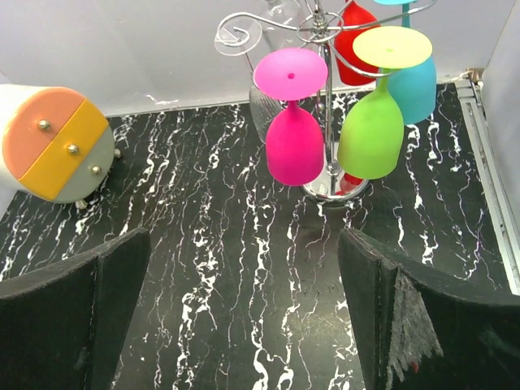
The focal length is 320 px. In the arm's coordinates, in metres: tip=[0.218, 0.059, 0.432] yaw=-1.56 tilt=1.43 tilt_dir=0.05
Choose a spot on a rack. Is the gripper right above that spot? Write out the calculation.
Rack: at (322, 24)
Spot straight below the gripper: (320, 342)
Offset right in the image: about 0.064 m
Offset up in the image: about 0.303 m
Image right, in the arm's axes = (cos(yaw), sin(yaw)) = (cos(-1.56), sin(-1.56)) = (0.011, -1.000)
Image up, in the arm's axes = (-sin(yaw), cos(yaw)) = (1.000, 0.011)
Move = offset right * image right + offset up * image up = 0.064 * (0.011, -1.000) + 0.303 * (1.000, 0.011) = (0.304, -0.061) m
Target = tip + move = (0.218, 0.059) + (0.304, -0.061) = (0.522, -0.002) m
Length of the move = sqrt(0.304^2 + (-0.061)^2) = 0.310 m
Lined up (within 0.02 m)? 0.310 >= 0.02, so no
